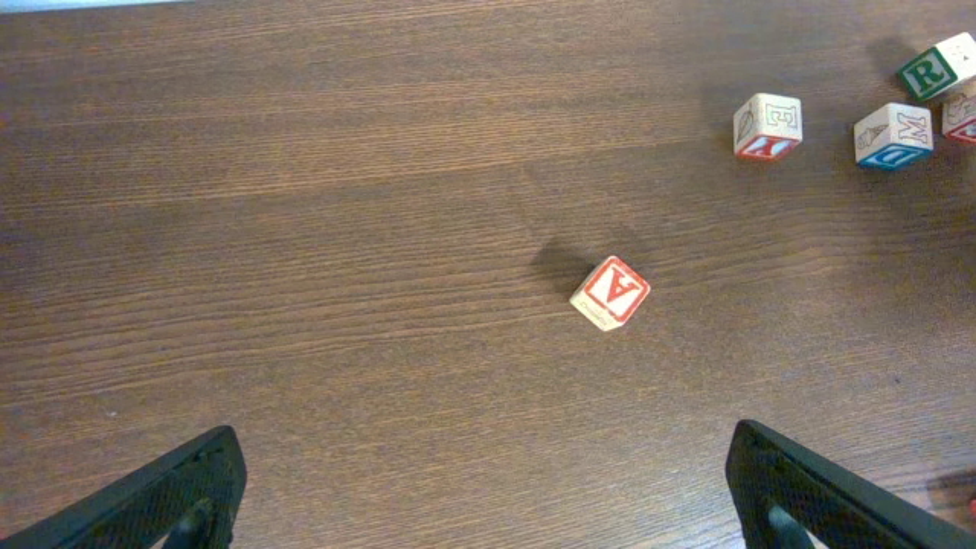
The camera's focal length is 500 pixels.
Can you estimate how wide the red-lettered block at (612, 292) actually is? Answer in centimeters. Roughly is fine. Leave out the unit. 3
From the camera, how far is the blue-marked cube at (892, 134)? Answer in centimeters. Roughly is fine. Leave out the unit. 32
